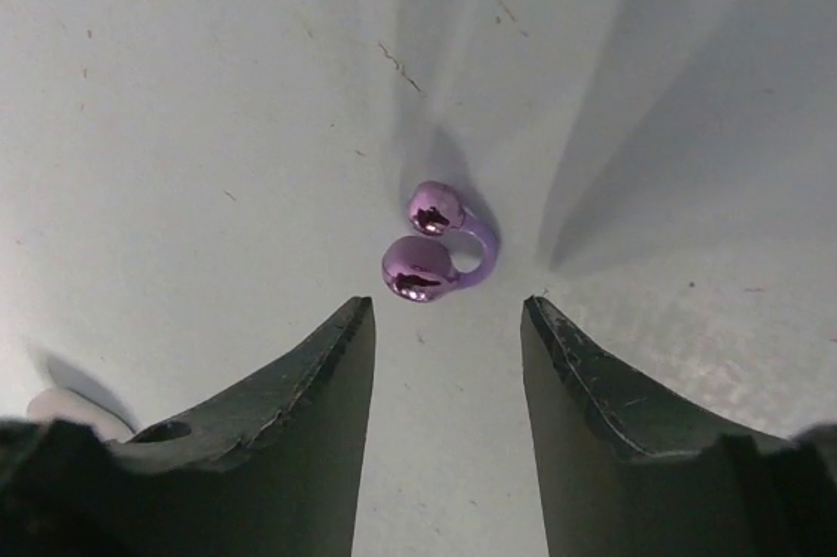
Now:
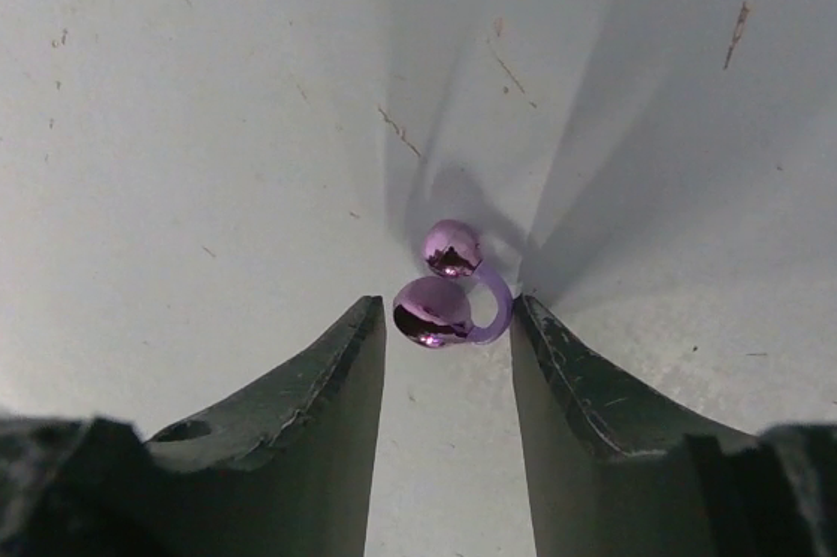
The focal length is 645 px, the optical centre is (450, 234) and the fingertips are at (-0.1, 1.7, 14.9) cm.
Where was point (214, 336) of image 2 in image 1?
[238, 281]
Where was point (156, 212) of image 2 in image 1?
[181, 158]
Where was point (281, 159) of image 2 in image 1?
[292, 99]
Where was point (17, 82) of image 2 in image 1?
[53, 33]
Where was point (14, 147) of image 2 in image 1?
[53, 97]
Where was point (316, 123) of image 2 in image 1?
[322, 61]
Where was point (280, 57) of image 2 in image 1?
out of view
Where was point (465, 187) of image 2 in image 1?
[464, 122]
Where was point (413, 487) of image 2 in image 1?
[425, 431]
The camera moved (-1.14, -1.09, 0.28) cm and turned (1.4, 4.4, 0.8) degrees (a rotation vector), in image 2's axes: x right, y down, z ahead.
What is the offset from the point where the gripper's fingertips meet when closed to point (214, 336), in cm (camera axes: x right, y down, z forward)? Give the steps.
Same point in image 1: (238, 281)
Lens distortion: small
With the camera's turn undone = (238, 281) rotated by (-1.4, -4.4, -0.8) degrees = (182, 302)
Parallax in y = 302 - 336 = -34 px
Pixels from centre = 302 - 234 = 68 px
Depth = (focal length * move down - pixels from centre * move ahead) / parallax = (645 * (-1.09) - 68 * 0.28) / (-34) = (-703.05 - 19.04) / (-34) = -722.09 / (-34) = 21.2 cm
Right of the camera = (x - centre x) * depth / focal length = (214 - 450) * 21.2 / 645 = -7.8 cm
Down from the camera = (y - centre y) * depth / focal length = (336 - 234) * 21.2 / 645 = 3.4 cm
From the fingertips = (right, down, depth) - fingertips = (-7.8, 3.4, 21.2) - (-0.1, 1.7, 14.9) = (-7.7, 1.7, 6.3) cm
Between the fingers? no
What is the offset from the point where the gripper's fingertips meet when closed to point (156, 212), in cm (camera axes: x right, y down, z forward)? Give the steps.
Same point in image 1: (181, 158)
Lens distortion: small
With the camera's turn undone = (181, 158) rotated by (-1.4, -4.4, -0.8) degrees = (121, 176)
Parallax in y = 176 - 212 = -36 px
Pixels from centre = 176 - 234 = -58 px
Depth = (focal length * move down - pixels from centre * move ahead) / parallax = (645 * (-1.09) - (-58) * 0.28) / (-36) = (-703.05 - (-16.24)) / (-36) = -686.81 / (-36) = 19.1 cm
Right of the camera = (x - centre x) * depth / focal length = (156 - 450) * 19.1 / 645 = -8.7 cm
Down from the camera = (y - centre y) * depth / focal length = (212 - 234) * 19.1 / 645 = -0.7 cm
From the fingertips = (right, down, depth) - fingertips = (-8.7, -0.7, 19.1) - (-0.1, 1.7, 14.9) = (-8.6, -2.4, 4.2) cm
Between the fingers? no
